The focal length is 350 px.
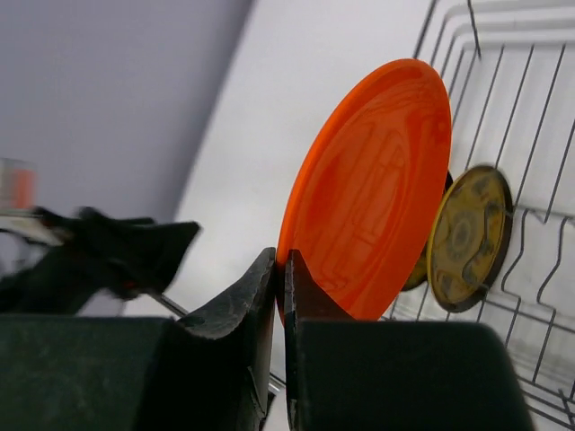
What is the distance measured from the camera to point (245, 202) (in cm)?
63.6

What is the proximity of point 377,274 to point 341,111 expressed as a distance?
12.1cm

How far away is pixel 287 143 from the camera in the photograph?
614 millimetres

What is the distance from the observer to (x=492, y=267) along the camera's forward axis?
1.283 feet

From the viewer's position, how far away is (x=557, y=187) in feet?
1.264

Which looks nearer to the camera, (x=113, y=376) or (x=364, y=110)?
(x=113, y=376)

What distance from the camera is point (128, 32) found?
23.85 inches

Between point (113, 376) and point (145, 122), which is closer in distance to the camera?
point (113, 376)

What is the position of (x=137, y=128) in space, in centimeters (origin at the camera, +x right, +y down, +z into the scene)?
(-29.8, -15.9, 66.2)

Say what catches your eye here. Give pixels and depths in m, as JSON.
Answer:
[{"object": "orange plate", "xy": [373, 189], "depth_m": 0.195}]

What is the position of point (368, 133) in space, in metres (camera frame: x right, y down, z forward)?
(0.036, -0.040, 0.175)

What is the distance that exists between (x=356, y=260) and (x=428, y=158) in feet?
0.252

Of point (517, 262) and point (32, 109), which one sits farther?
point (32, 109)

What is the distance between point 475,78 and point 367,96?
1.305ft

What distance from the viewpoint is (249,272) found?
114 millimetres

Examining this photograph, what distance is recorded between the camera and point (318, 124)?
0.588m

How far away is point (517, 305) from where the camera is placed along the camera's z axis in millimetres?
378

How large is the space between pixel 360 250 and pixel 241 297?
123 mm
